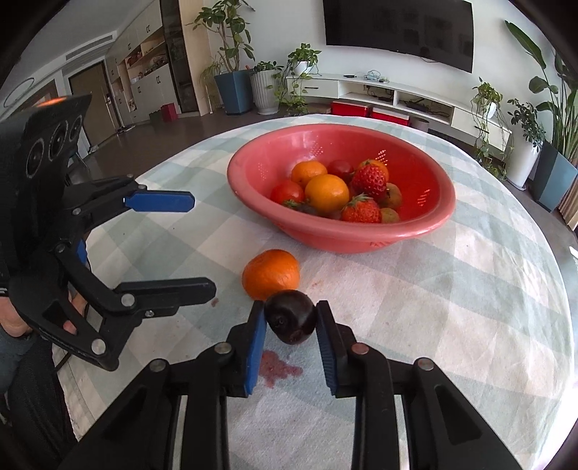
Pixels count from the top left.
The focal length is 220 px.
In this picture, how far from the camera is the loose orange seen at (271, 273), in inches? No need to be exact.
It's about 6 in away.
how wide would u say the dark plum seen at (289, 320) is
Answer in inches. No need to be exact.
Probably around 1 in.
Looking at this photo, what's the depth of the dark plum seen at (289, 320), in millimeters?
The camera is 106 mm from the dark plum seen at (289, 320).
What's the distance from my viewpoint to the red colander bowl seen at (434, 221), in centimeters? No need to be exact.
Around 11 cm.
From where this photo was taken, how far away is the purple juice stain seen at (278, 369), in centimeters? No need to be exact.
Looks like 12 cm.
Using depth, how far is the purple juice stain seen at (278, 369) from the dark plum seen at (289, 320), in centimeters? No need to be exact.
Around 4 cm, point to point.
